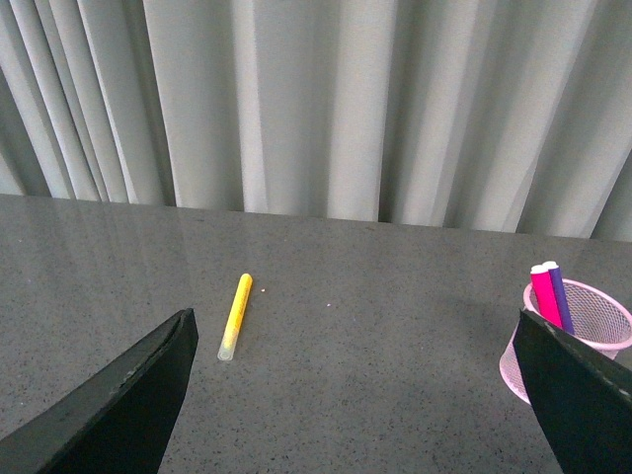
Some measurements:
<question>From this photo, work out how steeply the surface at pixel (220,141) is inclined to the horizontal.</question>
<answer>Approximately 85 deg</answer>
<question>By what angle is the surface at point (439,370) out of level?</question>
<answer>Approximately 0 deg</answer>
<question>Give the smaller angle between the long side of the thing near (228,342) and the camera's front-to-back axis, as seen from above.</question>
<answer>Approximately 1 deg</answer>
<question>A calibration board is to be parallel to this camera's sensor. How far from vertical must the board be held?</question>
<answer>Approximately 30 deg</answer>
